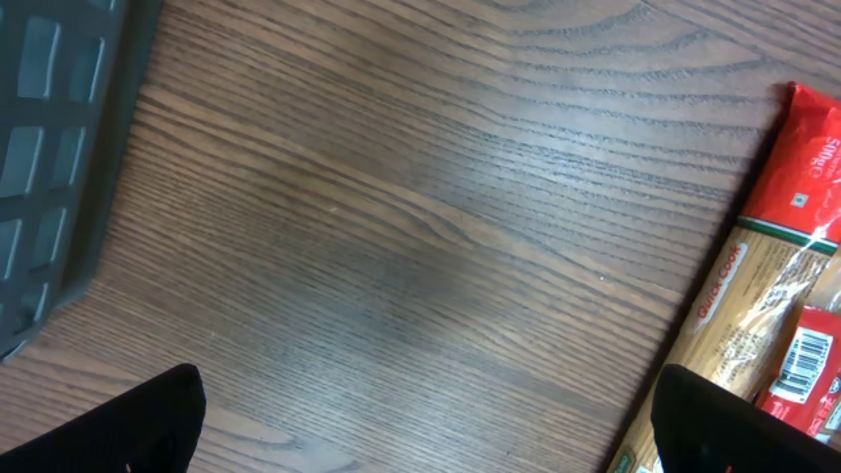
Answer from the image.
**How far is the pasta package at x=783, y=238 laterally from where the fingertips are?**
Right 16.6cm.

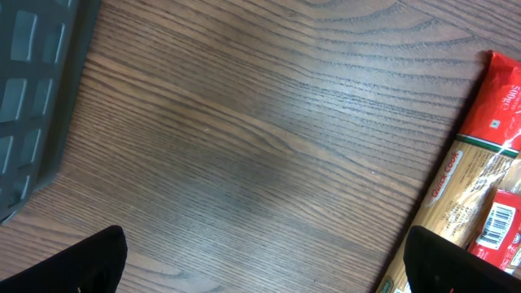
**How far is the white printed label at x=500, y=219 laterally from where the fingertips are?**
Right 17.0cm.

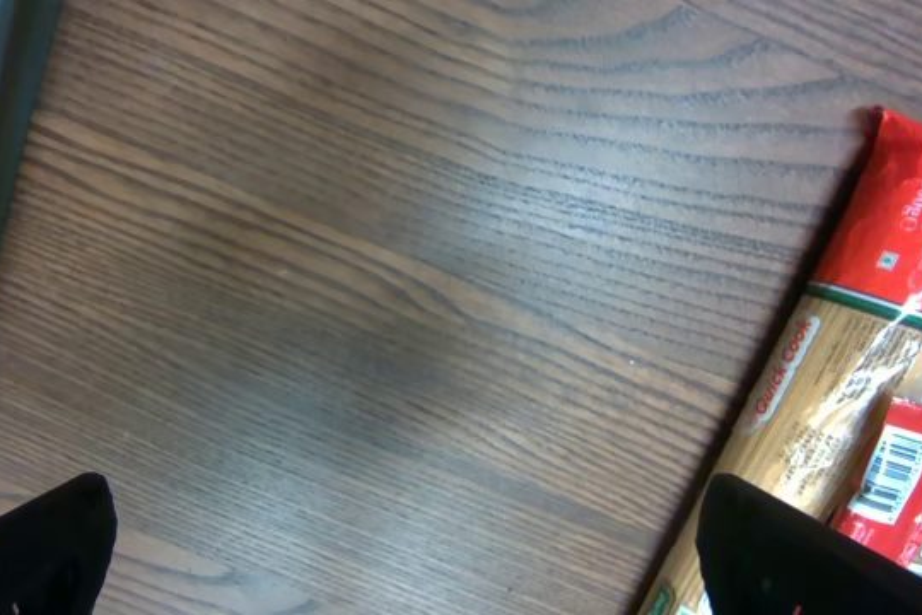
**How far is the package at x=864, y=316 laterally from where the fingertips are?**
Right 16.7cm.

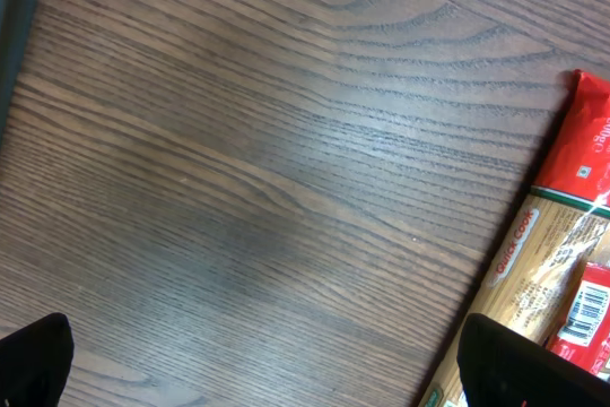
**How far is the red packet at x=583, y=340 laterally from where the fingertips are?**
Right 16.8cm.

